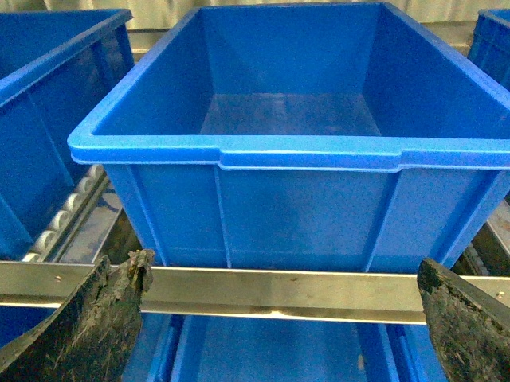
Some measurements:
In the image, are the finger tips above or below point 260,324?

above

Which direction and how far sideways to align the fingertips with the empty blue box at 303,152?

right: 2.3 centimetres

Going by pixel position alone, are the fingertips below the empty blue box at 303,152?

yes

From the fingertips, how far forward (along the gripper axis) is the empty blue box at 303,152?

11.6 centimetres

